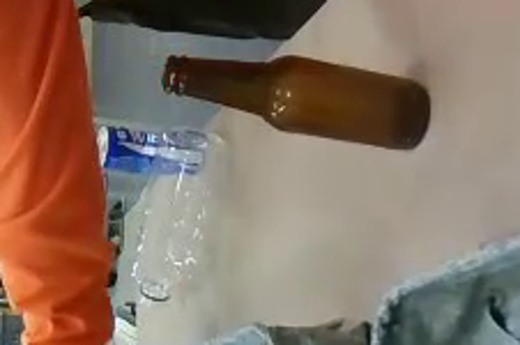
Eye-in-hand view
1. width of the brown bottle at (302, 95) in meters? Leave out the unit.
0.053
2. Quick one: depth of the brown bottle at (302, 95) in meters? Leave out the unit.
0.545
